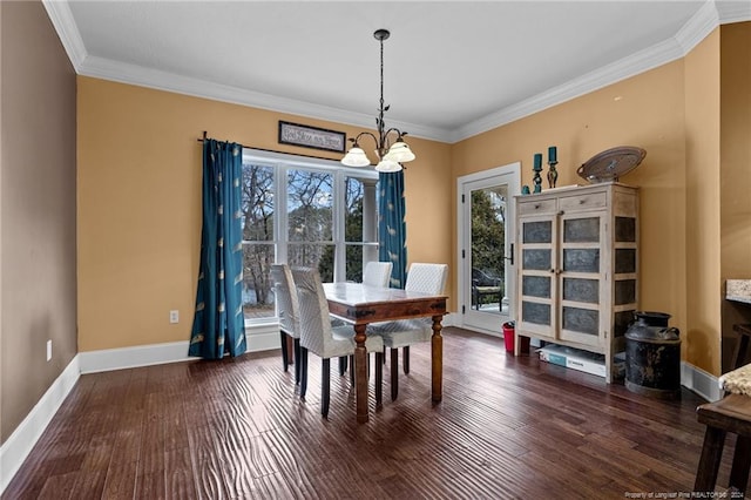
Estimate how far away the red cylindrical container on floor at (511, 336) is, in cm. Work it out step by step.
Endpoints: (512, 321), (512, 354)
Real size ≈ 35.8 cm
Size in the image = 354 − 321 = 33 px
Focal length ≈ 390 px
Depth = focal length × real size ÷ size in the image = 390 × 35.8 ÷ 33 = 423.1 cm
